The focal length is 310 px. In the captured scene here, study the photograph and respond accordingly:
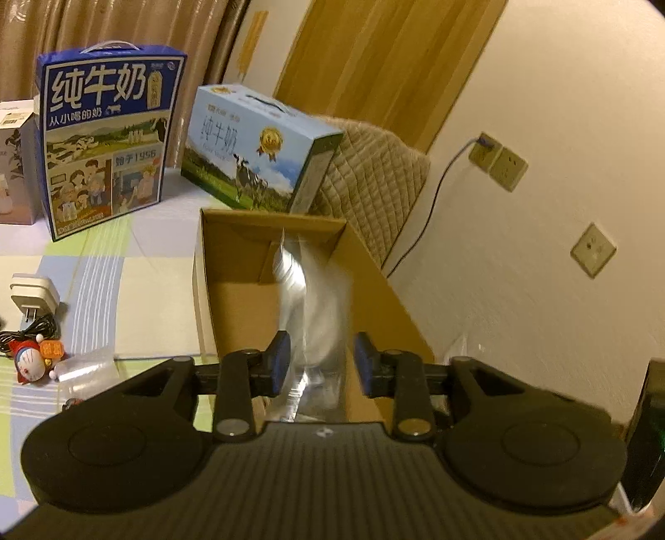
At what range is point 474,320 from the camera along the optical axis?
2.466 feet

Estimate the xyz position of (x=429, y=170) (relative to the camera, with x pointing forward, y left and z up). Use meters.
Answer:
(0.875, -0.319, 0.284)

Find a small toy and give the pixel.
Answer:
(35,359)

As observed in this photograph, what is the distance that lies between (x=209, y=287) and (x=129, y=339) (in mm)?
141

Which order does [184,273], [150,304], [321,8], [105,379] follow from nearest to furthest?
[105,379], [150,304], [184,273], [321,8]

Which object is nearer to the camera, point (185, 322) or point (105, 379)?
point (105, 379)

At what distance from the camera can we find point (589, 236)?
48.2 cm

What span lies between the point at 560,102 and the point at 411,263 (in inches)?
25.69

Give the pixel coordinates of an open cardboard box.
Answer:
(208, 291)

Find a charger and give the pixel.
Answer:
(33, 295)

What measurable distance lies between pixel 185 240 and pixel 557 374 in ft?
2.705

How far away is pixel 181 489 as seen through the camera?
3.9 cm

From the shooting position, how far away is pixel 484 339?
720 mm

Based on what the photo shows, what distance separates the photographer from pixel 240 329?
1.311 feet

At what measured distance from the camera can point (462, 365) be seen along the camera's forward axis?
92mm

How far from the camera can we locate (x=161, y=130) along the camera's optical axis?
0.418 metres

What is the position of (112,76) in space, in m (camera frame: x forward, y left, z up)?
(0.283, 0.280, 0.248)

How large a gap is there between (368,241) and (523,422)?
0.889 metres

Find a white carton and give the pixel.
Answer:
(15, 166)

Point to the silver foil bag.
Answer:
(316, 308)

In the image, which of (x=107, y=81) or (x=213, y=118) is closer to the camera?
(x=107, y=81)

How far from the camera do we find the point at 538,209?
59.3 centimetres
